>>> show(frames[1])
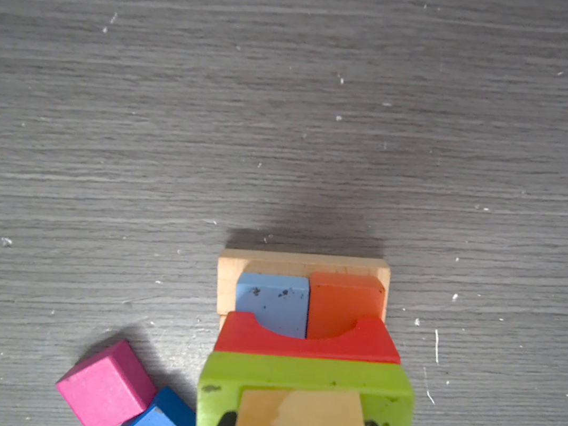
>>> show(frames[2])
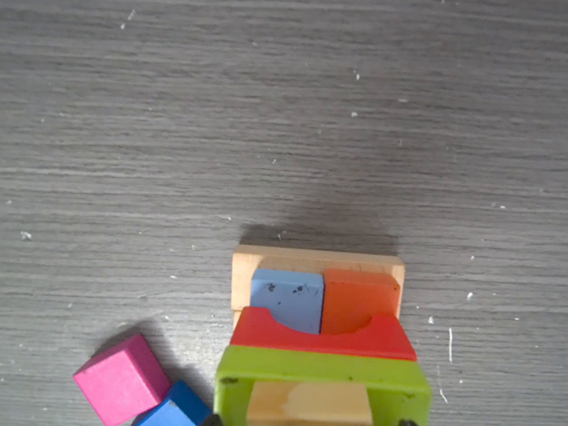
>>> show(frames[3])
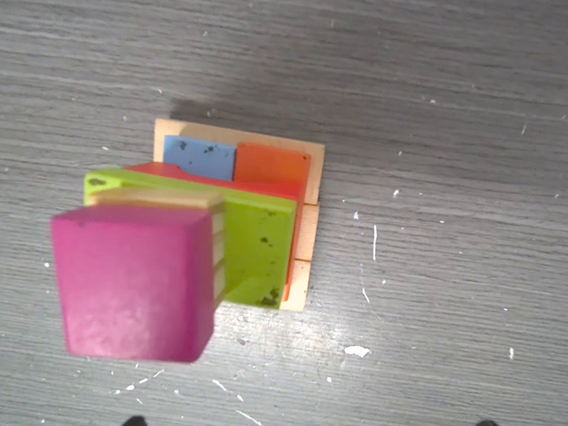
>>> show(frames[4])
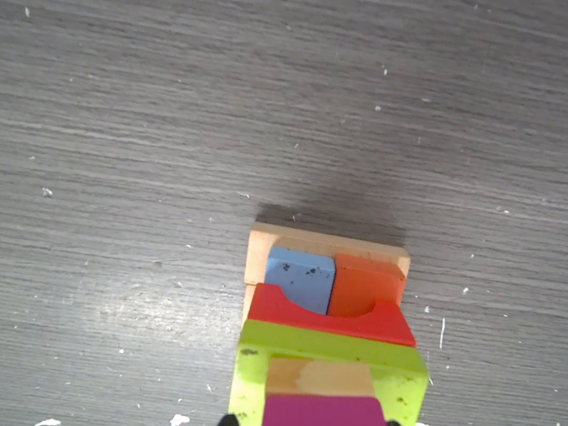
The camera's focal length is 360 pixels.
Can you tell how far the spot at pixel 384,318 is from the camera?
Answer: Somewhere near 13.0cm.
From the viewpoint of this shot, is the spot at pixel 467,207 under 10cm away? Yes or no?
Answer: No
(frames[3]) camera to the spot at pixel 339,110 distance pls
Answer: It's 16.2cm away.
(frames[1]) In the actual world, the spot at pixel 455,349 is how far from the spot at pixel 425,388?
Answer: I get 2.4cm.
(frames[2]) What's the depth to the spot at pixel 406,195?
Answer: That's 15.4cm.
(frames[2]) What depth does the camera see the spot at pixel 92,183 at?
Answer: It's 16.7cm away.
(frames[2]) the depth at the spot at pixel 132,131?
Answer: The spot at pixel 132,131 sits about 16.1cm away.
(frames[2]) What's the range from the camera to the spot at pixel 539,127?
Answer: 14.4cm or so.
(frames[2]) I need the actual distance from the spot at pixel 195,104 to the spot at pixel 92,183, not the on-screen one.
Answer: Roughly 5.7cm.
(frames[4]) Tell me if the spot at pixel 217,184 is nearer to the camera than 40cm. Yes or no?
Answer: Yes
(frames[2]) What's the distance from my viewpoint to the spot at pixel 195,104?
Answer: Roughly 15.7cm from the viewpoint.
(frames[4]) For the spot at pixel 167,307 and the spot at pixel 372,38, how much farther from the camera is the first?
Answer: Around 3.5cm deeper.
